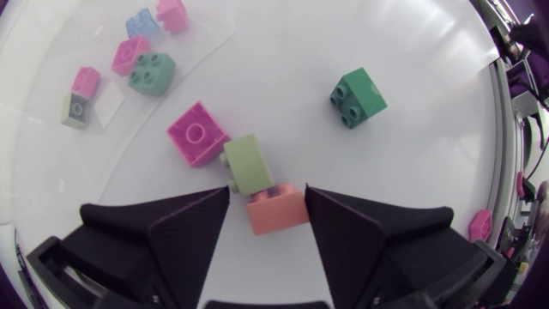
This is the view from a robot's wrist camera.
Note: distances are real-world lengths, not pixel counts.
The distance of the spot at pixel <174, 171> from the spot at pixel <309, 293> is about 14 centimeters.
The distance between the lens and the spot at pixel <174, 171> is 14 centimeters.
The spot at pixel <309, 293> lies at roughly 11 centimeters from the camera.
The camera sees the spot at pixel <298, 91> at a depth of 14 centimeters.
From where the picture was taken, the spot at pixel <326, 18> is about 16 centimeters away.
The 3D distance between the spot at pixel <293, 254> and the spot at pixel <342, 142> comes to 9 centimeters.
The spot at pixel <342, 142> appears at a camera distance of 14 centimeters.
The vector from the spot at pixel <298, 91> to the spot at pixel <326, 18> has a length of 9 centimeters.
